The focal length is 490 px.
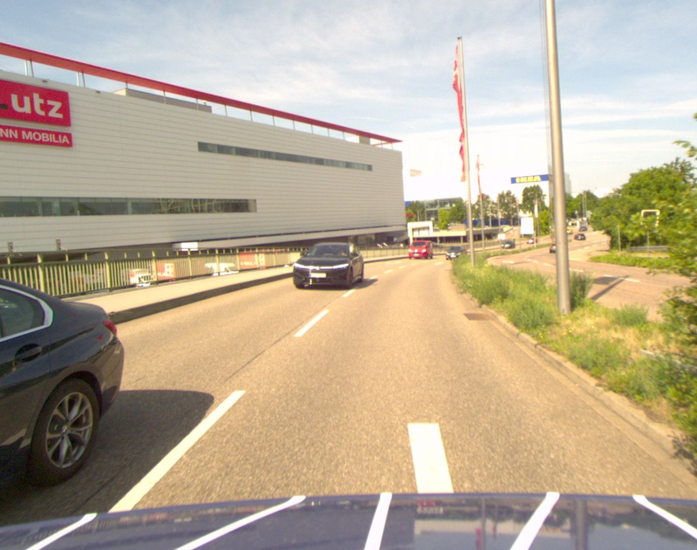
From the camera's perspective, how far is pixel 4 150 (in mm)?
59767

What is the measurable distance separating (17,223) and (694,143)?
7131cm

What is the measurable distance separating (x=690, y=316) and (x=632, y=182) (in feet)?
271

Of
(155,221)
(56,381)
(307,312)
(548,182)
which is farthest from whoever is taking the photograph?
(155,221)

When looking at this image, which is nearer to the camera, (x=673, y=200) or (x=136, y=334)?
(x=136, y=334)

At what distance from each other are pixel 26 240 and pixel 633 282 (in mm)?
66265

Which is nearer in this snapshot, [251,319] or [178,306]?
[251,319]

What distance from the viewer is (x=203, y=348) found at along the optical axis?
795cm

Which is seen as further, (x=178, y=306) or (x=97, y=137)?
(x=97, y=137)

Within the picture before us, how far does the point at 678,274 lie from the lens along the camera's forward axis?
292 cm

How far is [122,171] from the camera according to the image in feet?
235

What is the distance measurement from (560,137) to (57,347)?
24.3 feet

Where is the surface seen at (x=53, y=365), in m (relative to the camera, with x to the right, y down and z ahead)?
(-1.90, 0.59, 3.45)

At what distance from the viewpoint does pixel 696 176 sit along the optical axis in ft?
9.12

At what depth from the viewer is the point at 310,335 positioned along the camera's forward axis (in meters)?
8.90

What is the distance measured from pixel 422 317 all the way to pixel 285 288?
25.7 ft

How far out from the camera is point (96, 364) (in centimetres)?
385

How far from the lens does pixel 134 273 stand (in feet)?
51.5

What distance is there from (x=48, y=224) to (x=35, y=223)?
1.50 meters

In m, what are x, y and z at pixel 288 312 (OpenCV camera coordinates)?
(-1.35, 0.85, 11.87)

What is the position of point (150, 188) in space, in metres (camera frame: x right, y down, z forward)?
(-28.85, -13.04, 75.12)

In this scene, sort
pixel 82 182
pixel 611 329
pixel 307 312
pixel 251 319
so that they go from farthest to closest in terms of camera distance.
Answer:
pixel 82 182
pixel 307 312
pixel 251 319
pixel 611 329

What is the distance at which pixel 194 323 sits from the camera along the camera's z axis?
33.8 feet
